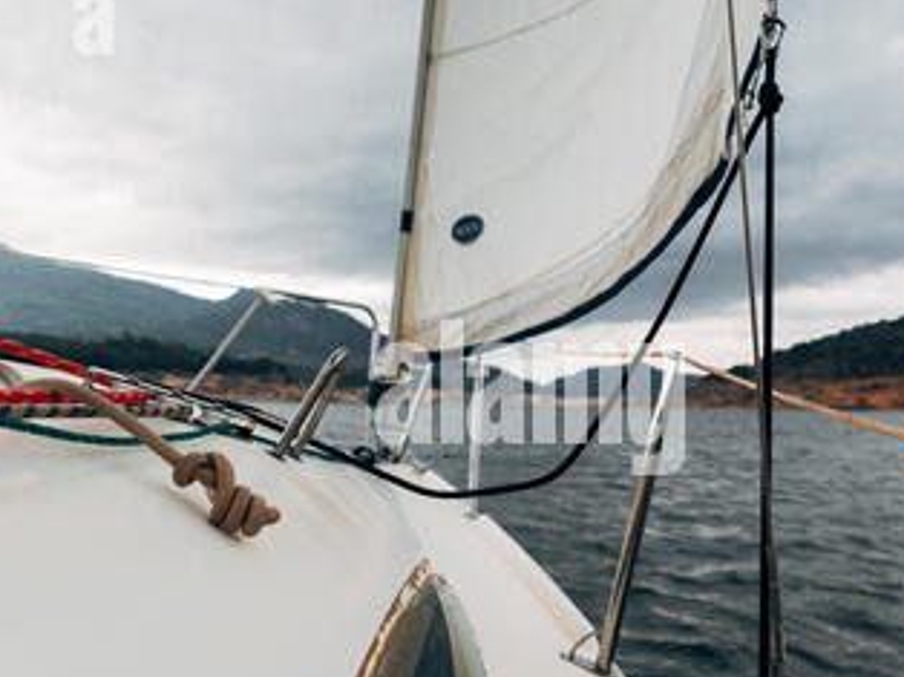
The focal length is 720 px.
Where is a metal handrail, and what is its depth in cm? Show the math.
Pixel: (631, 534)
Opposite edges: (594, 672), (678, 352)
Span in the image = √((678 - 594)² + (672 - 352)²) = 331 px
True span ≈ 62.8 cm
Depth = focal length × true span / span in the image = 720 × 62.8 / 331 = 136.6 cm
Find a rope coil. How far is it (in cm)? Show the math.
Pixel: (226, 494)
Opposite edges: (182, 456), (266, 525)
Span in the image = √((266 - 182)² + (525 - 456)²) = 109 px
True span ≈ 13.7 cm
Depth = focal length × true span / span in the image = 720 × 13.7 / 109 = 90.5 cm
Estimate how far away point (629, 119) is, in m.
1.85
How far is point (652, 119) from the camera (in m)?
1.80
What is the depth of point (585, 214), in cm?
189.1
